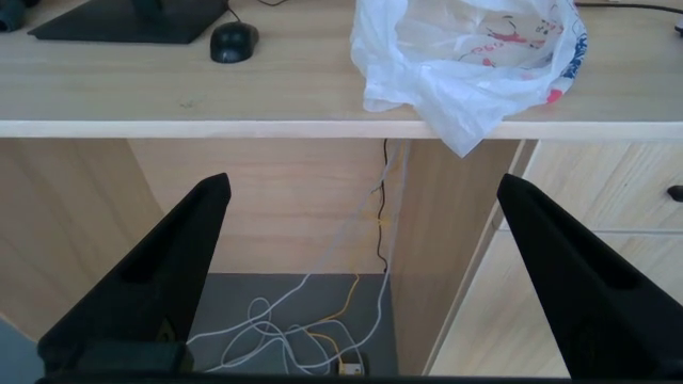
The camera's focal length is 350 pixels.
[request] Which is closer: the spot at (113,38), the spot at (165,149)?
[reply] the spot at (113,38)
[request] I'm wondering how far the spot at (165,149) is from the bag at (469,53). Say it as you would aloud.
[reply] thirty-one inches
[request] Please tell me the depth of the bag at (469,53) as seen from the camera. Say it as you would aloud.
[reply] seventeen inches
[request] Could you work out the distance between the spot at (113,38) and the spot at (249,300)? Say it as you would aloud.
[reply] thirty-seven inches
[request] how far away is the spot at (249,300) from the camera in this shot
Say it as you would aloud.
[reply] forty-eight inches
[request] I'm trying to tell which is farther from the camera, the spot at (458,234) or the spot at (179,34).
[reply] the spot at (458,234)
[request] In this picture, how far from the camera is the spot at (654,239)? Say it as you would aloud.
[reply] seventeen inches
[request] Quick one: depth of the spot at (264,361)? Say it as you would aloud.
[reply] forty-three inches
